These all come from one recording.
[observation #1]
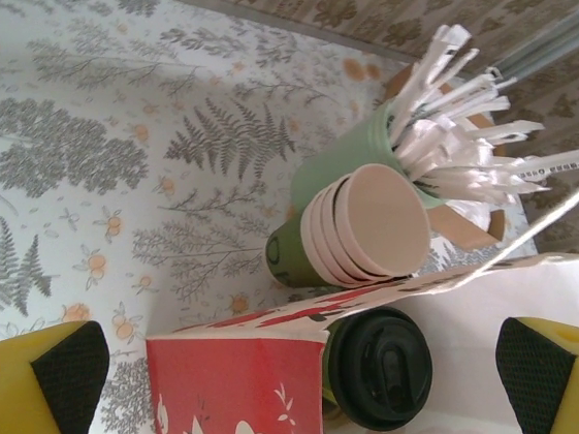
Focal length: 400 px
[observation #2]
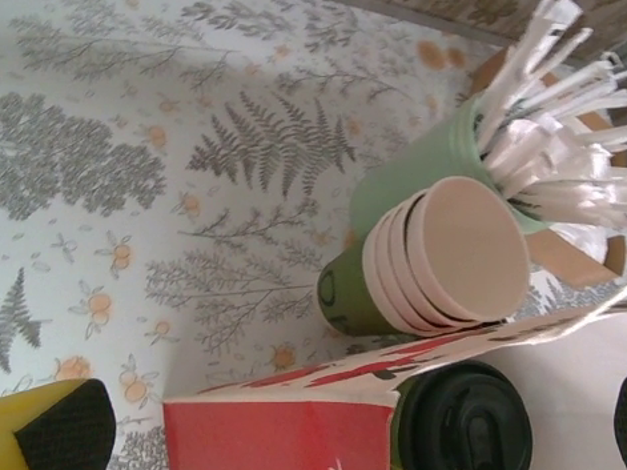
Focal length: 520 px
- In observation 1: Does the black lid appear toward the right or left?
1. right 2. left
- 1
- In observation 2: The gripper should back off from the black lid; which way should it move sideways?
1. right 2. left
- 2
